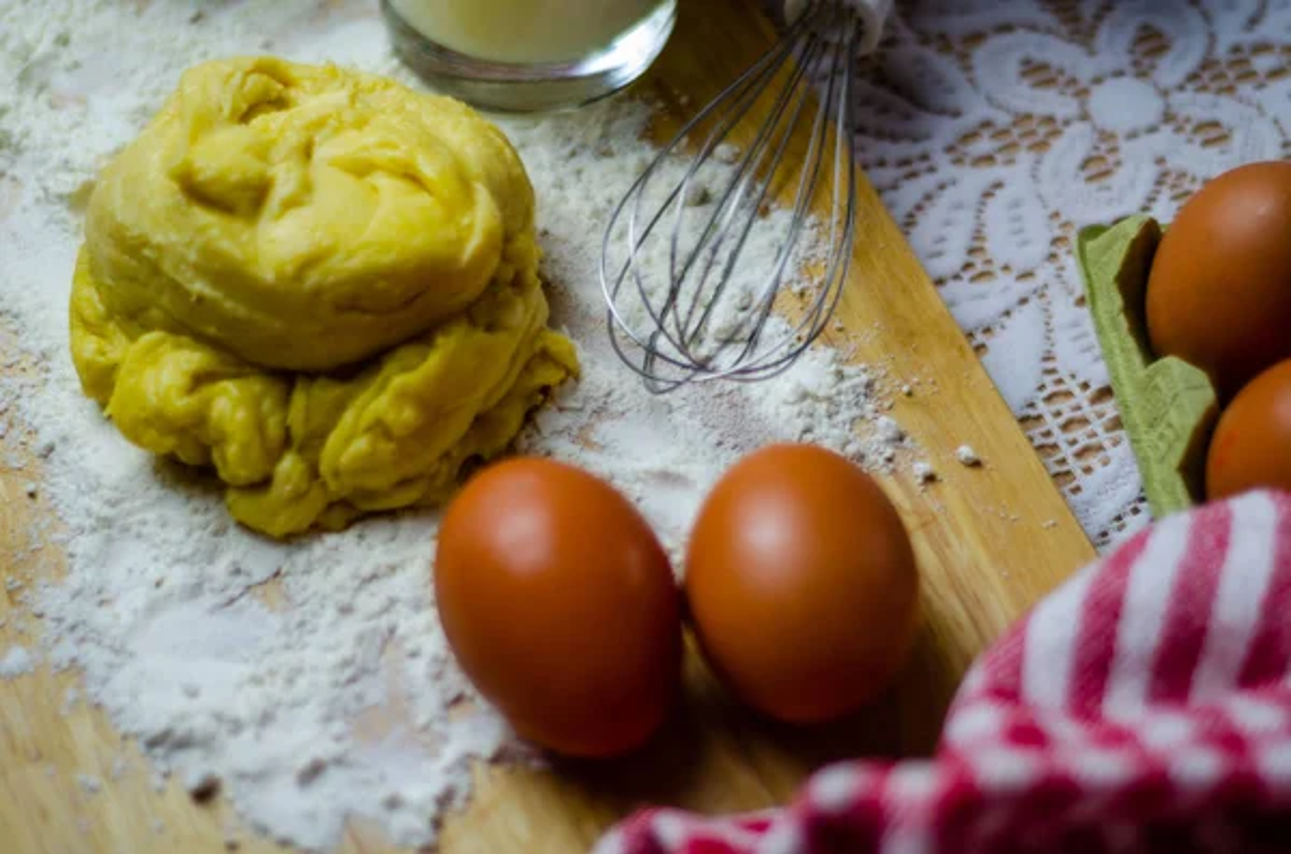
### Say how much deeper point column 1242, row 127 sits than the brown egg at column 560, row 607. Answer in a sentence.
The difference in camera distance, point column 1242, row 127 minus the brown egg at column 560, row 607, is 15.2 centimetres.

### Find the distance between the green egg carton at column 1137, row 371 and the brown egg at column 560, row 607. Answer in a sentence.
Measured point to point, the green egg carton at column 1137, row 371 and the brown egg at column 560, row 607 are 14.6 centimetres apart.

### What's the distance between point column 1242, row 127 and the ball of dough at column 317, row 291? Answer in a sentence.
Point column 1242, row 127 and the ball of dough at column 317, row 291 sit about 25.5 centimetres from each other.

